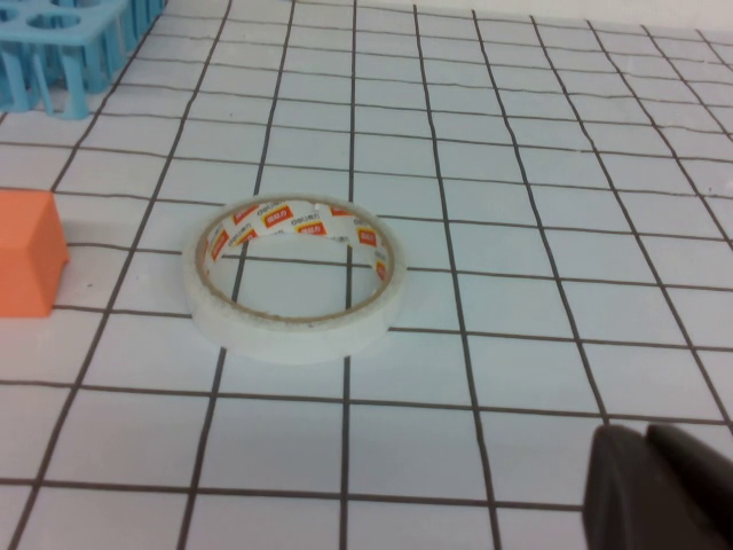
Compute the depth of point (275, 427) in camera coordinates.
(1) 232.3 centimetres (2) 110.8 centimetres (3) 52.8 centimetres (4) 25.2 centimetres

(4) 25.2 centimetres

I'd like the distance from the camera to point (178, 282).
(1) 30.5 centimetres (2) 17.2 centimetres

(1) 30.5 centimetres

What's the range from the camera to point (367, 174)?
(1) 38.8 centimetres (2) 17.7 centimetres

(1) 38.8 centimetres

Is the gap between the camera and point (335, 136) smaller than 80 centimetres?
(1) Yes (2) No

(1) Yes

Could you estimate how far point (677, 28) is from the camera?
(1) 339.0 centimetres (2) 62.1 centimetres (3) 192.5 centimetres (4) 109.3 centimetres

(2) 62.1 centimetres

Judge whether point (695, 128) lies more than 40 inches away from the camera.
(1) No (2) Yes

(1) No

